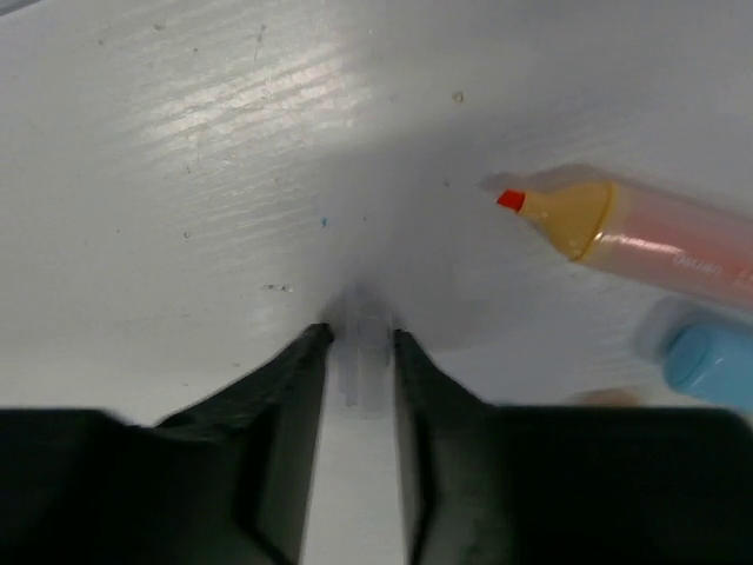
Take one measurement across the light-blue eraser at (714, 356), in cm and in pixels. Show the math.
Real size ≈ 2.2 cm
Opposite edges: (705, 399), (721, 326)
Size in the image = √((721 - 705)² + (399 - 326)²) = 75 px
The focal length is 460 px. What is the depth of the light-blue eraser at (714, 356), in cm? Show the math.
Distance = focal length × real size / size in the image = 460 × 2.2 / 75 = 13.5 cm
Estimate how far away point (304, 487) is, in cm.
11.0
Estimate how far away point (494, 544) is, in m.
0.036
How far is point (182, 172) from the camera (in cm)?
13.2
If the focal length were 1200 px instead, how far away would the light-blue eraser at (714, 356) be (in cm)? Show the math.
Distance = focal length × real size / size in the image = 1200 × 2.2 / 75 = 35.2 cm
